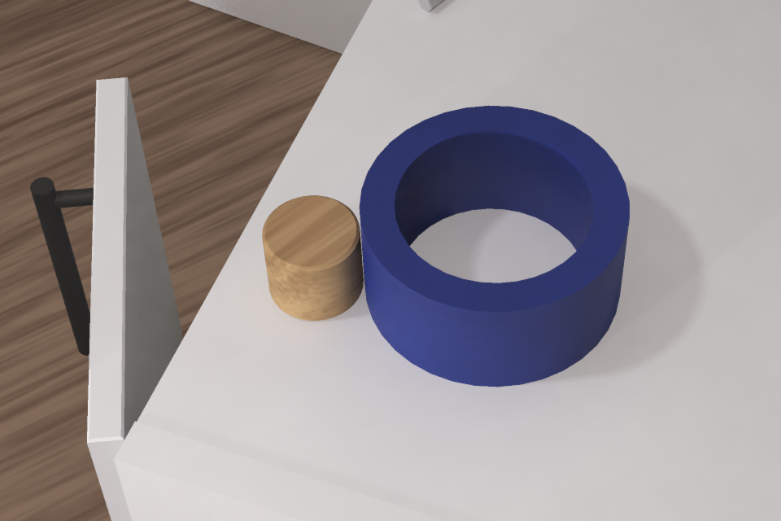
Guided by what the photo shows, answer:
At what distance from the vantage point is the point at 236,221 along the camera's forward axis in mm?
969

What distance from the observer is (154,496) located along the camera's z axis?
0.651m

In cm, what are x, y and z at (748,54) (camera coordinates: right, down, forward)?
(16.0, -9.2, 76.2)

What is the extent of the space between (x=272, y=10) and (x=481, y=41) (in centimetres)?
30.3

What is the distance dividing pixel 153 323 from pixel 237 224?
194 mm

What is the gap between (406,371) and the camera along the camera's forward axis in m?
0.661

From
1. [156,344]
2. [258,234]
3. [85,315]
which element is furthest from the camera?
[85,315]

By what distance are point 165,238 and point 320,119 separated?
0.243 m

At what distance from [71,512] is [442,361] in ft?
0.938

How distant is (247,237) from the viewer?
2.313 ft

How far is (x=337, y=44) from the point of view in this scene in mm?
1042

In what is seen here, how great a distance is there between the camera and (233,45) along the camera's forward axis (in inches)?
41.63

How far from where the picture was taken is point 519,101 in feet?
2.455

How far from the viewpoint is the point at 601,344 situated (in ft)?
2.185

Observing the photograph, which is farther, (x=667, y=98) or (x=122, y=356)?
(x=667, y=98)

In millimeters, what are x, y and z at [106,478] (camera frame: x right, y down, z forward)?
(-111, 85, 667)

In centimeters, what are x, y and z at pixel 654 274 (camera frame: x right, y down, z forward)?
(10.6, 0.6, 68.7)

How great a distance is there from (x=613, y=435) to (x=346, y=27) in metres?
0.451

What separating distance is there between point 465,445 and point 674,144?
0.176 m

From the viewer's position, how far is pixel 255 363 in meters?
0.665

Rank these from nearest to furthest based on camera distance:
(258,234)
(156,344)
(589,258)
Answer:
1. (589,258)
2. (258,234)
3. (156,344)

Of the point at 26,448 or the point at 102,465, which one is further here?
the point at 26,448
